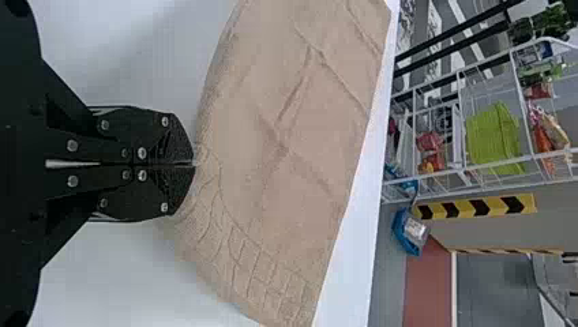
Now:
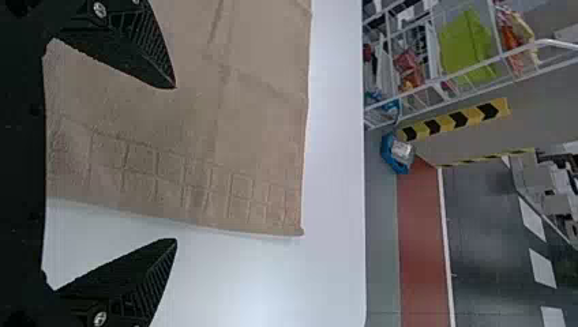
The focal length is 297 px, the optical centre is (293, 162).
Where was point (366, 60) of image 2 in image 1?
[389, 133]
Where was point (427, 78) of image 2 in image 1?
[449, 160]
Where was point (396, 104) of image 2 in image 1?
[414, 184]
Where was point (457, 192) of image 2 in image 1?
[471, 281]
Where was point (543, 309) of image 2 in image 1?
out of view
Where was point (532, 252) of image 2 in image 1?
out of view
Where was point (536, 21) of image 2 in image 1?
[568, 121]
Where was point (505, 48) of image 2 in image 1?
[536, 147]
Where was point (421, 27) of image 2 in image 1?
[448, 108]
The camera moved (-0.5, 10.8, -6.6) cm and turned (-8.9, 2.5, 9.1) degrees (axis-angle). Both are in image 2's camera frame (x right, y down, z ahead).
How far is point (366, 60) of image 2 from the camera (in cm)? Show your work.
Match in image 1: (389, 133)
Lens distortion: small
With the camera's turn undone = (389, 133) rotated by (8.9, -2.5, -9.1) degrees = (368, 72)
Parallax in y = 72 - 60 = 12 px
Pixels from centre = 72 - 162 = -90 px
Depth = (focal length * move down - pixels from centre * move ahead) / parallax = (297 * 10.8 - (-90) * (-6.6)) / 12 = (3207.6 - 594) / 12 = 2613.6 / 12 = 217.8 cm
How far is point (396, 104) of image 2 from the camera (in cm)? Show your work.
Match in image 1: (414, 184)
Lens distortion: small
With the camera's turn undone = (414, 184) rotated by (8.9, -2.5, -9.1) degrees = (398, 120)
Parallax in y = 120 - 104 = 16 px
Pixels from centre = 120 - 162 = -42 px
Depth = (focal length * move down - pixels from centre * move ahead) / parallax = (297 * 10.8 - (-42) * (-6.6)) / 16 = (3207.6 - 277.2) / 16 = 2930.4 / 16 = 183.2 cm
